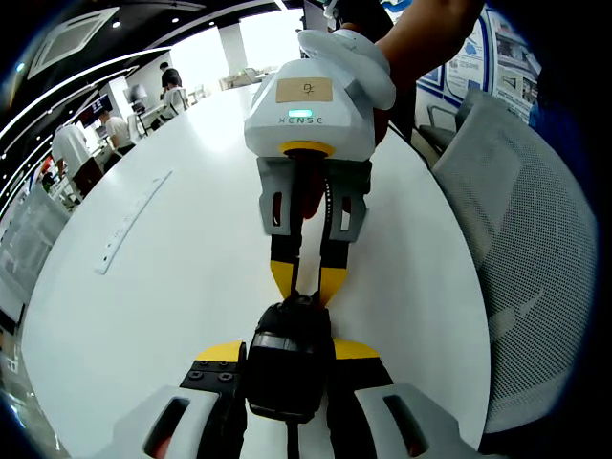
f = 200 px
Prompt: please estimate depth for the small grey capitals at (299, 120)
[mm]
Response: 76 millimetres

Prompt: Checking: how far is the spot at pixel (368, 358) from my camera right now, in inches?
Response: 3.1 inches

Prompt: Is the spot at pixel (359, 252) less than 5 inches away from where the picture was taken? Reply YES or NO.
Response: NO

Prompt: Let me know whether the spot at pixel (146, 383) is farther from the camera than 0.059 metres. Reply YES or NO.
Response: YES

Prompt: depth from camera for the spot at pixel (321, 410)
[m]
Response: 0.121 metres

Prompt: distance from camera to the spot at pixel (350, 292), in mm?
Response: 189 millimetres

